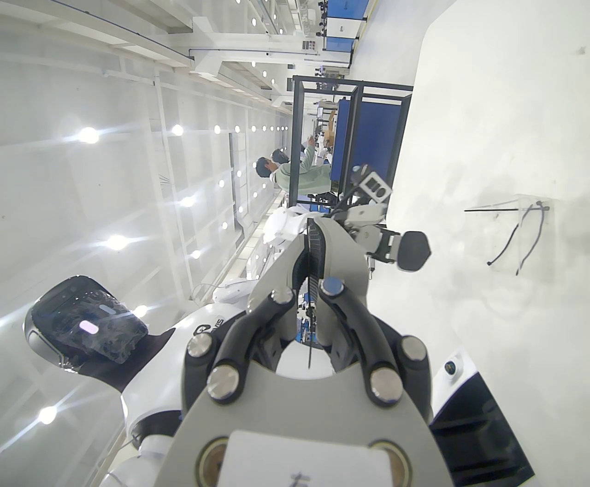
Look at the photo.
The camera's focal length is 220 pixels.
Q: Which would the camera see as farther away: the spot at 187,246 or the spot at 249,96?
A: the spot at 249,96
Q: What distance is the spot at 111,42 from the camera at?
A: approx. 8.7 ft
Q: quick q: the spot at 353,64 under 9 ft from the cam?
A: no
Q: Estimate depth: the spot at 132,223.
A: approx. 11.3 ft
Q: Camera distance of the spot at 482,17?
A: approx. 1.1 ft
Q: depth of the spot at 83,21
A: approx. 7.0 ft
